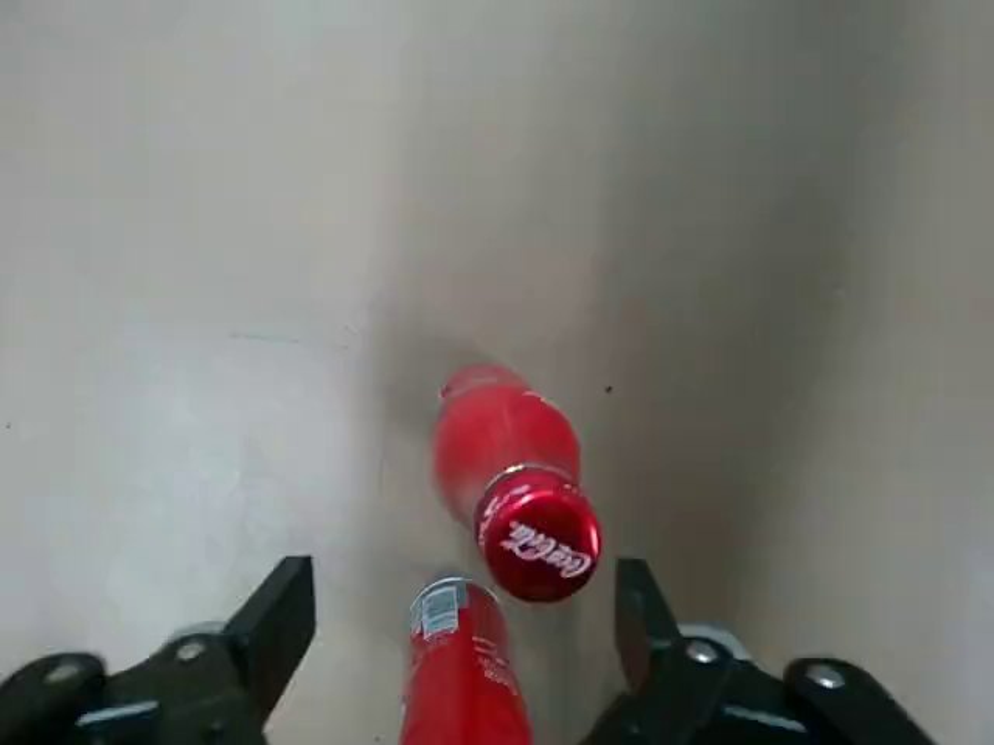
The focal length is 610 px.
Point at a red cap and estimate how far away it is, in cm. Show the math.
Position in the image: (536, 523)
Endpoints: (508, 474), (569, 594)
Size in the image = √((569 - 508)² + (594 - 474)²) = 135 px
Physical size ≈ 3.1 cm
Distance = focal length × physical size / size in the image = 610 × 3.1 / 135 = 14.0 cm
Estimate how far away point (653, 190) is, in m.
0.310
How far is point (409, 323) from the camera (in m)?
0.306
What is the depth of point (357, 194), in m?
0.296
